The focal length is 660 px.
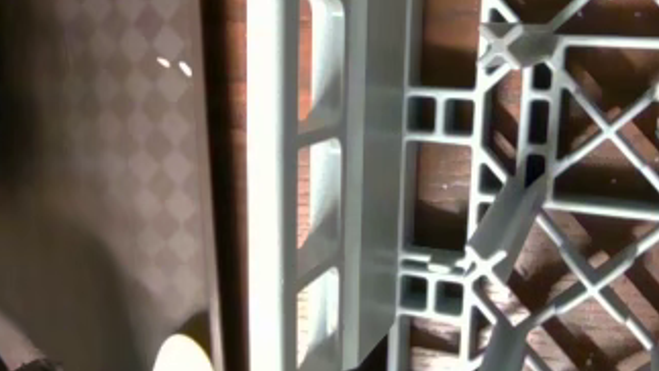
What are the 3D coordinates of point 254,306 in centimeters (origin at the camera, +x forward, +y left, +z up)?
(17.5, 1.9, -3.1)

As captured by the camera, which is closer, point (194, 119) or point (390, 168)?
point (390, 168)

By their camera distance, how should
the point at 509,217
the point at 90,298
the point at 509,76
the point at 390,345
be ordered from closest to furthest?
the point at 509,217 < the point at 509,76 < the point at 390,345 < the point at 90,298

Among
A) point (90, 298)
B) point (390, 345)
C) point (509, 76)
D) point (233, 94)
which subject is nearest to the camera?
point (509, 76)

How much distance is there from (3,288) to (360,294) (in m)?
0.224

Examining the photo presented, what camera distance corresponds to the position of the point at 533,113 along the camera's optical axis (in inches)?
8.67

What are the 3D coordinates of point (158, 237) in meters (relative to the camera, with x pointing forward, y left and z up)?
(0.310, 0.077, -0.024)

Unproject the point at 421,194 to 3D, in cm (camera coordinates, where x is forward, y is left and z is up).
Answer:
(25.5, -3.6, -0.3)

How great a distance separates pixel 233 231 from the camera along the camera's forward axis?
0.294 metres

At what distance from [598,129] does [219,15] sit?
156mm

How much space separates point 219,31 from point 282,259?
138 millimetres

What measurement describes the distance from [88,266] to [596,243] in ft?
0.768

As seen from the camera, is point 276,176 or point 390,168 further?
point 390,168

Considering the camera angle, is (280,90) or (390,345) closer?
(280,90)

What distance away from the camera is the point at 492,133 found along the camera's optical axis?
0.757 feet

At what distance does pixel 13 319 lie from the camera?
1.173 feet

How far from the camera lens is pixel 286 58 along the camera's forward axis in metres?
0.161

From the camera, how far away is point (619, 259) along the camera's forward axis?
0.704 feet

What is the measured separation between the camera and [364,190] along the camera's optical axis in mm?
213

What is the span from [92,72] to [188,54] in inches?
2.05

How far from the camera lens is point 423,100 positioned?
23.7cm

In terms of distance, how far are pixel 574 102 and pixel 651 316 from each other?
0.272 feet

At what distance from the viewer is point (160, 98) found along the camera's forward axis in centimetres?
29.3
